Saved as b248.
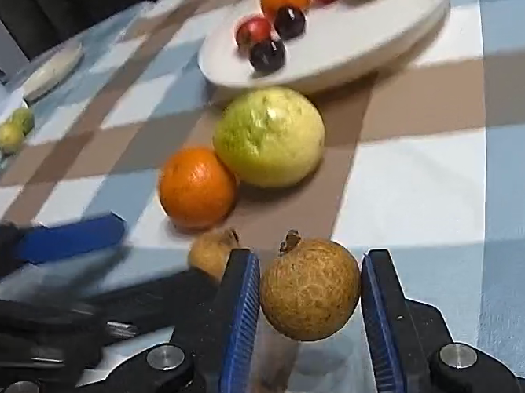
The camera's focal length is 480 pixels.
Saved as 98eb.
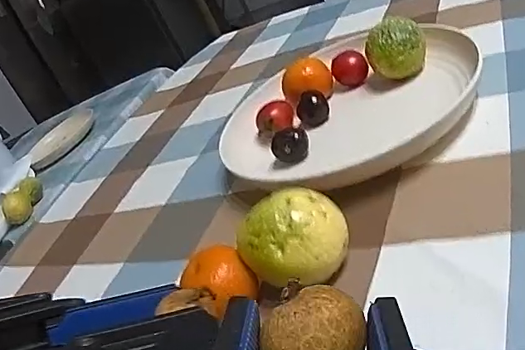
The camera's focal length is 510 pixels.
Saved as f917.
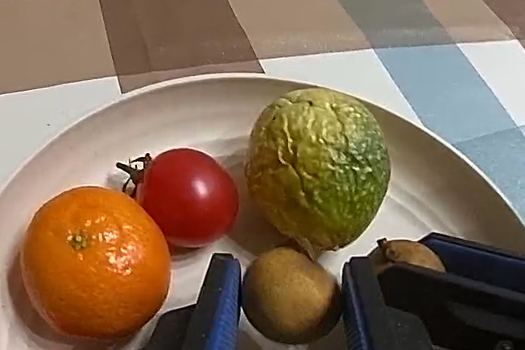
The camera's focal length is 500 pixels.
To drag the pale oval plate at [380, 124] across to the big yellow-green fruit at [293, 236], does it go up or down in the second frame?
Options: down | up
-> down
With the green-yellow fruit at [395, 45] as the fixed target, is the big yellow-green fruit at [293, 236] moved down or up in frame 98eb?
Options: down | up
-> up
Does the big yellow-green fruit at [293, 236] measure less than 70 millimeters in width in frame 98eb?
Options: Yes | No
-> Yes
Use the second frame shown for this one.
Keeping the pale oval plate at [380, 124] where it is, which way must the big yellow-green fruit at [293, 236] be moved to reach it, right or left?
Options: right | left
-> right
